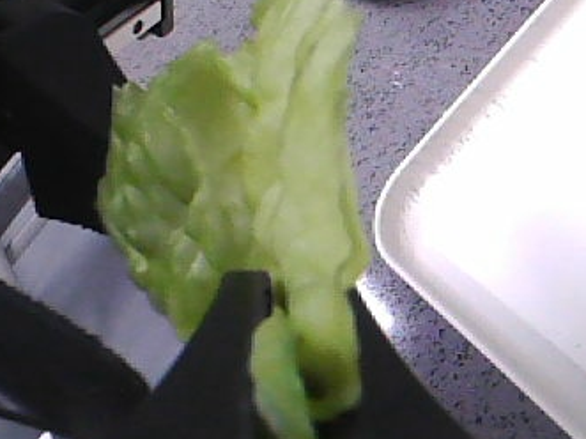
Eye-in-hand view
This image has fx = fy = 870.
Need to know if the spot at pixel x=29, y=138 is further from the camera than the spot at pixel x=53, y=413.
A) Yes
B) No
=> A
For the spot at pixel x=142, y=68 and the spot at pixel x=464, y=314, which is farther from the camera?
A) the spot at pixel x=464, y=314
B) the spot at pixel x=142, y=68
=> B
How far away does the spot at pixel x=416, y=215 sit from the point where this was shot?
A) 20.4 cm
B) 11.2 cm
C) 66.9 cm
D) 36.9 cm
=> D
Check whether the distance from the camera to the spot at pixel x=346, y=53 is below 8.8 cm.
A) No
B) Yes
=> A
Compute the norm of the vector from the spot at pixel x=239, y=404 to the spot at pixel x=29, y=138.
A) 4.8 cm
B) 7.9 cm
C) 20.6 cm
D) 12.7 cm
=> D
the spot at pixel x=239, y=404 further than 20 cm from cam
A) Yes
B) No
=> B
